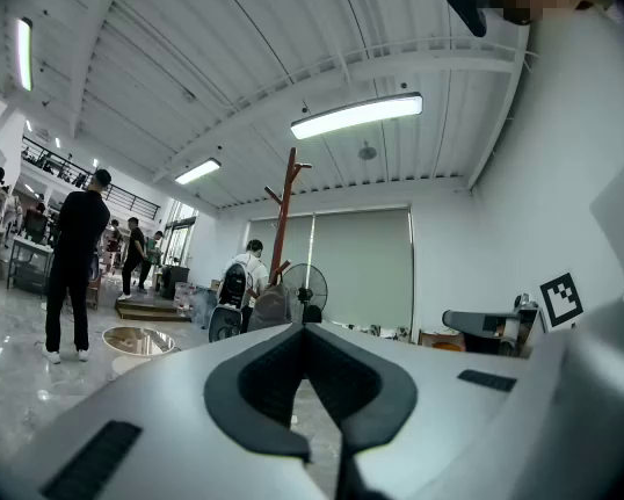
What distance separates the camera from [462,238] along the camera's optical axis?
7.192 ft

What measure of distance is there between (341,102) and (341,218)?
1964mm

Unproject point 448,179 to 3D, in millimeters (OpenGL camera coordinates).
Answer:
(2229, 1115, -2325)

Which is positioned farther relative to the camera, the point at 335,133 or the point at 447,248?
the point at 447,248

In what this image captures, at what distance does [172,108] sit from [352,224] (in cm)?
319.9

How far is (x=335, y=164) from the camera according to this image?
2406 mm

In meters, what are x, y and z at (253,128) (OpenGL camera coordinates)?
(-0.713, 1.505, -1.804)

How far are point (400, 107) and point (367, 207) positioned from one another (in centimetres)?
181.0

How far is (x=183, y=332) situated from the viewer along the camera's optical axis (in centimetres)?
241.4

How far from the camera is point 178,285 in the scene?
333.9cm

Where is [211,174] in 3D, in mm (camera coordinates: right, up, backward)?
(-1842, 1382, -2758)

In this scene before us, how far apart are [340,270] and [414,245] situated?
1.260 metres

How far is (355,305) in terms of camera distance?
2757 millimetres

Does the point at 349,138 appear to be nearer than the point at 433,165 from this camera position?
Yes

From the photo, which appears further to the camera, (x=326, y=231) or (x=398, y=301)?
(x=326, y=231)

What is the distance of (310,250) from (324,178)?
4.331ft

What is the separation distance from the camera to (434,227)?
2384mm

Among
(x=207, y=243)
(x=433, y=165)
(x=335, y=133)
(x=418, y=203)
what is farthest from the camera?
(x=207, y=243)

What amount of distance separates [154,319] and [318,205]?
3.705m

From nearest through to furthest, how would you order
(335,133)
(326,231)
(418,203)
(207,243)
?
(335,133) < (418,203) < (326,231) < (207,243)

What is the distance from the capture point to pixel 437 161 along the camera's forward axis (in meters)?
2.039

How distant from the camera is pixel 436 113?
4.397 ft

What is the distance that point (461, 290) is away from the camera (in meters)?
2.087
